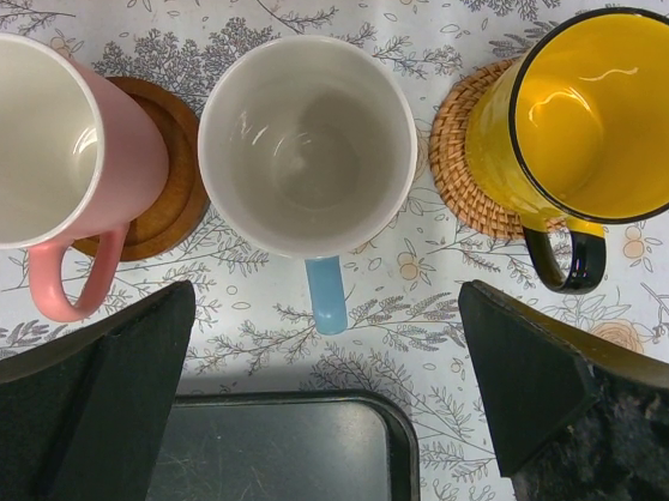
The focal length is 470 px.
<question>What's the forward offset of the light blue cup @ [307, 148] from the fingertips along the tool axis (centimeters)? Just the number.</question>
<answer>13.3</answer>
<question>how far left-right is the pink cup @ [54, 160] relative to the hand
I need it in centimeters.</question>
<answer>14.7 left</answer>
<question>Within 2 centimeters, is the end effector aimed at the light blue cup @ [307, 148]?</question>
<answer>no</answer>
<question>Can you tell how far the pink cup @ [54, 160] is from the camera (centimeters)? Just the number.</question>
<answer>25.0</answer>
<question>The gripper tips — how far from the brown coaster @ [464, 198] (centimeters)? Just the number.</question>
<answer>15.8</answer>
<question>Report the distance the yellow cup @ [590, 136] lies ahead of the fingertips along the gripper's heading. I need it in centimeters. Just the number.</question>
<answer>13.2</answer>
<question>How far across, left or right, is the yellow cup @ [590, 136] from the jaws (centimeters)?</question>
<answer>14.9 right</answer>
